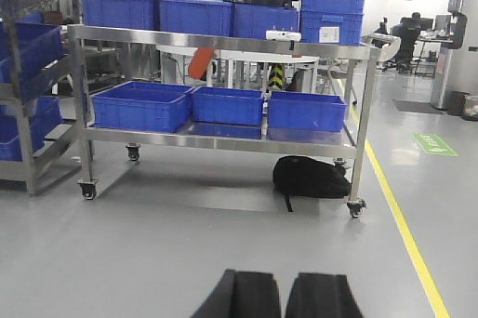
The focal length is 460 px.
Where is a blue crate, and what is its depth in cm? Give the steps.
Position in the image: (134, 106)
Endpoints: (93, 102), (191, 109)
Span in the image = √((191 - 93)² + (109 - 102)²) = 98 px
True span ≈ 53.3 cm
Distance = focal length × true span / span in the image = 460 × 53.3 / 98 = 250.2 cm
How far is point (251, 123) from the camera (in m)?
2.671
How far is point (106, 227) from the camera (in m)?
2.199
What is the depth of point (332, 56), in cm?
226.4
